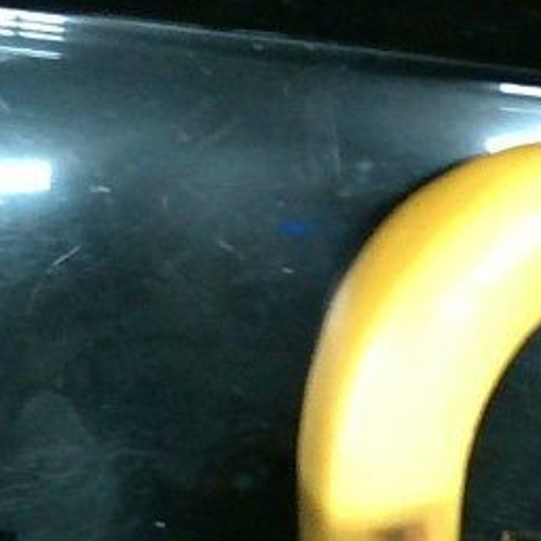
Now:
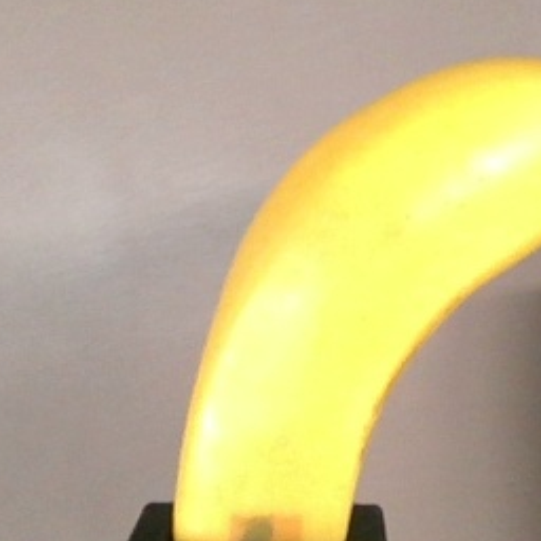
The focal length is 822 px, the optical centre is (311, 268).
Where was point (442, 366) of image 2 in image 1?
out of view
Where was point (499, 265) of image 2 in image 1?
moved
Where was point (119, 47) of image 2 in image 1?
out of view
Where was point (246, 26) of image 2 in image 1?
out of view
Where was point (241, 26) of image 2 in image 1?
out of view
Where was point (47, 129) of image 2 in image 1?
out of view
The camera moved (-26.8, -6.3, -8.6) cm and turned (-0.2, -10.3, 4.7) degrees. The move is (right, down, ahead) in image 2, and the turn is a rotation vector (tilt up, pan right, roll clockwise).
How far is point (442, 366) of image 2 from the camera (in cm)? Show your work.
In image 1: out of view, so can't triangulate
Depth: about 33.2 cm
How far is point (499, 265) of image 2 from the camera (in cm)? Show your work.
In image 1: it moved, so can't triangulate
Depth: about 13.9 cm
